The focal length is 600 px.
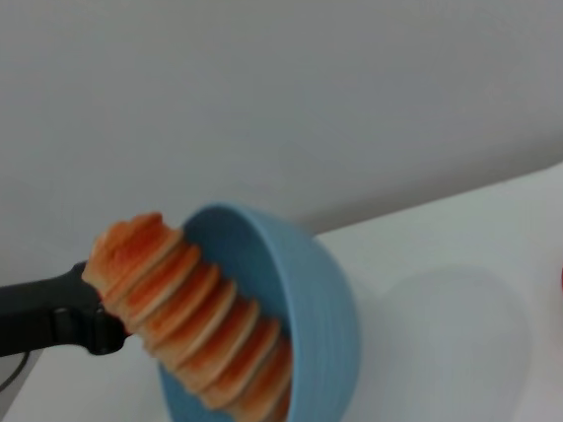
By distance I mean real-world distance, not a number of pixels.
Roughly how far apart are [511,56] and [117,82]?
330 mm

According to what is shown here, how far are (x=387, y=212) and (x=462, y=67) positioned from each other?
180mm

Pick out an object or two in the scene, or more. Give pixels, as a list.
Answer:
- bread (190,324)
- tilted bowl (314,306)

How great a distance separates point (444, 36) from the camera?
0.434 metres

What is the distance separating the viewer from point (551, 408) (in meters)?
0.321

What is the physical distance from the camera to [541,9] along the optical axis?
40.3 centimetres

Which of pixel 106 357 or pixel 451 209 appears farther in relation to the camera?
pixel 106 357

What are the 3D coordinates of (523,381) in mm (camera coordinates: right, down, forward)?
(140, 98, 343)

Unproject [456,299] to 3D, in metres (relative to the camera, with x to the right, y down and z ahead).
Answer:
(0.122, 0.062, 0.415)

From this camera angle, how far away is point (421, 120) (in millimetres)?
496

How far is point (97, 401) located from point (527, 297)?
1.580 feet

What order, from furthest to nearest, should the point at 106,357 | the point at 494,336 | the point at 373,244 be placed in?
the point at 106,357 > the point at 373,244 > the point at 494,336

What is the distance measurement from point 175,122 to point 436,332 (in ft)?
1.008

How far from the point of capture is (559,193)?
16.54 inches

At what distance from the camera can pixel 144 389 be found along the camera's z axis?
611 mm

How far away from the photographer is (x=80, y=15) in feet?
1.617

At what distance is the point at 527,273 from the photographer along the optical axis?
39.1 cm

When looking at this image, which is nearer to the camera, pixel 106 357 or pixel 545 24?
pixel 545 24
